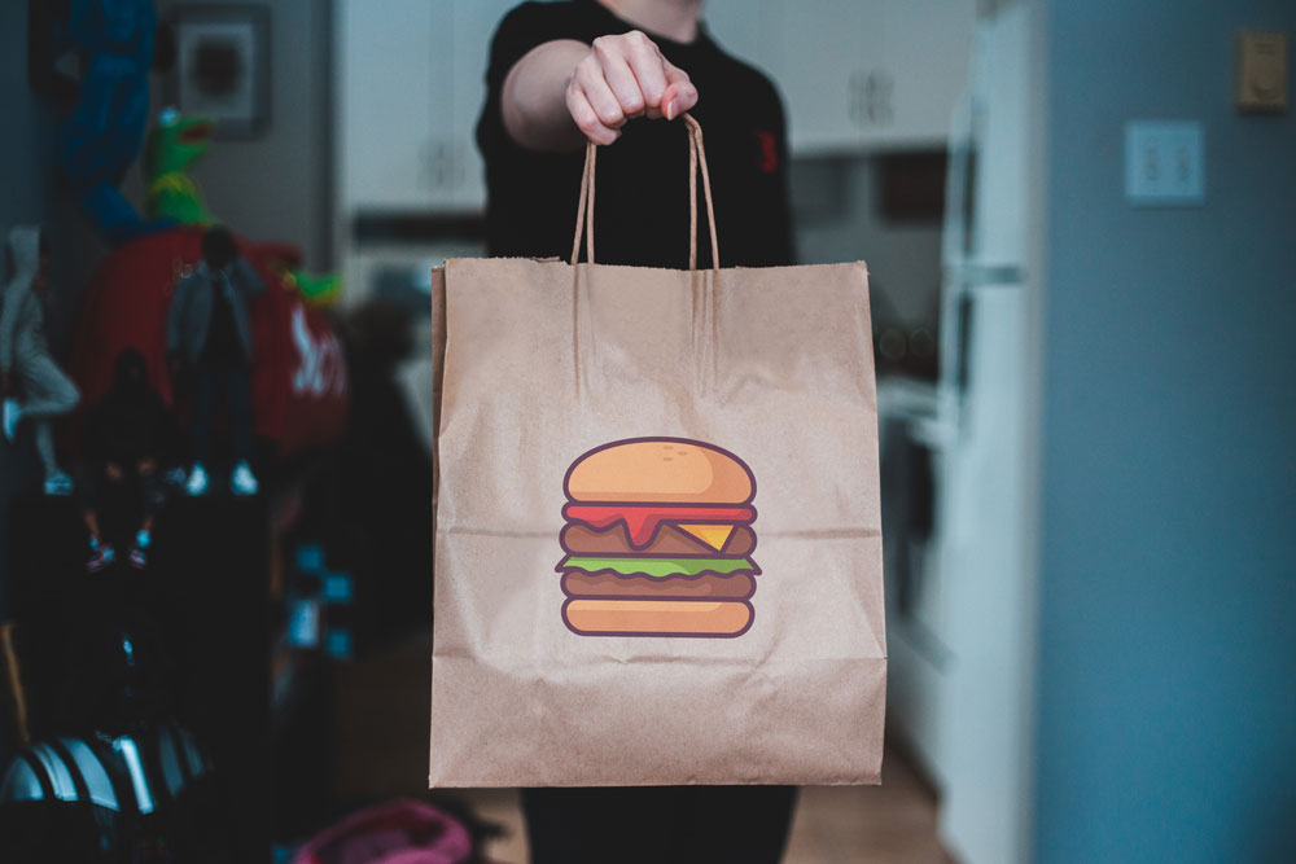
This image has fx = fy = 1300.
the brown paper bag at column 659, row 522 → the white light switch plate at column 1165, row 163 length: 1.1 m
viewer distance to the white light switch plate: 1.6 m
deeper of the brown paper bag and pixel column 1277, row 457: pixel column 1277, row 457
